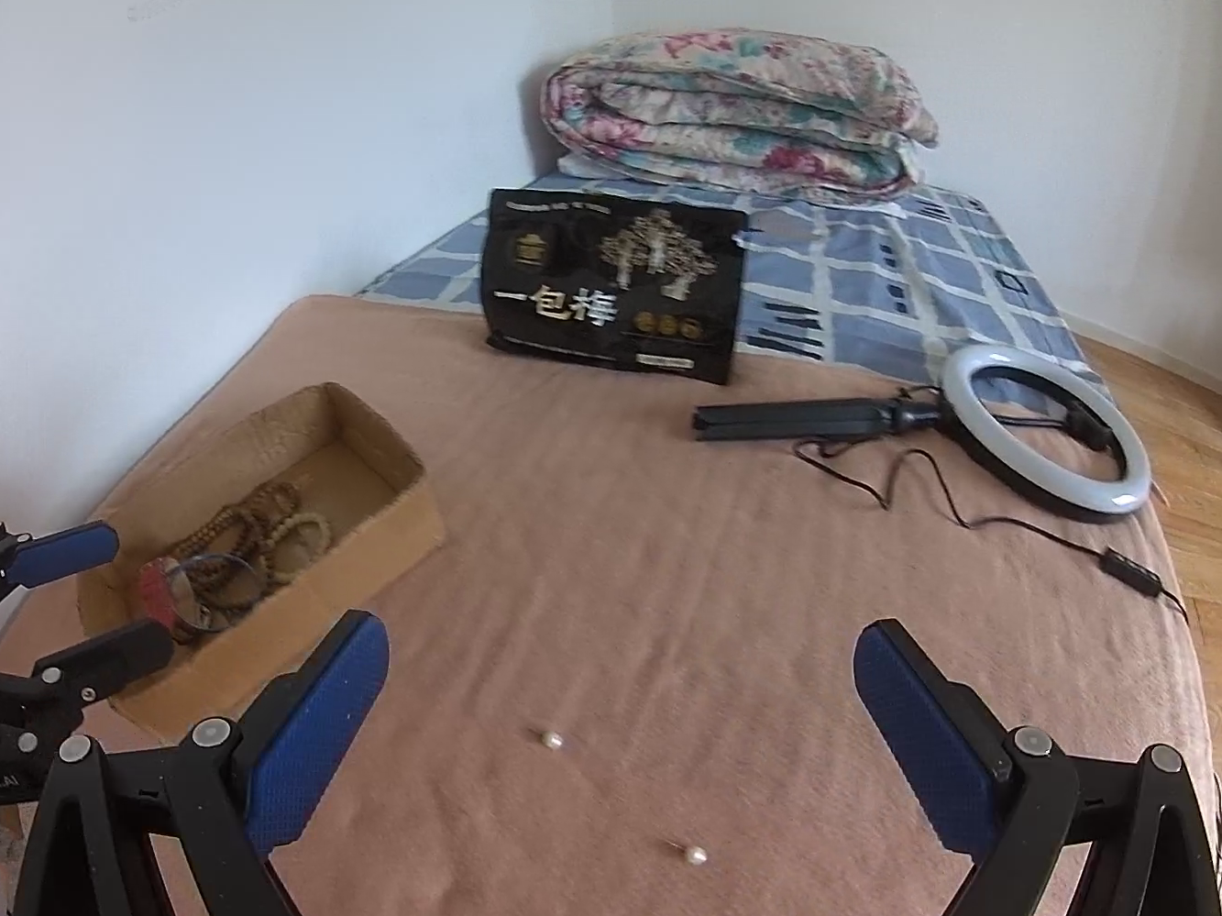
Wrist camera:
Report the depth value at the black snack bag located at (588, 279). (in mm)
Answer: Approximately 479 mm.
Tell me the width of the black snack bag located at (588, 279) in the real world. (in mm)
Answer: Approximately 150 mm.
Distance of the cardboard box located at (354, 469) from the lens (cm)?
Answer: Approximately 41.2 cm.
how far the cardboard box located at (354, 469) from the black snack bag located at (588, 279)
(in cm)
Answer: Approximately 25.5 cm.
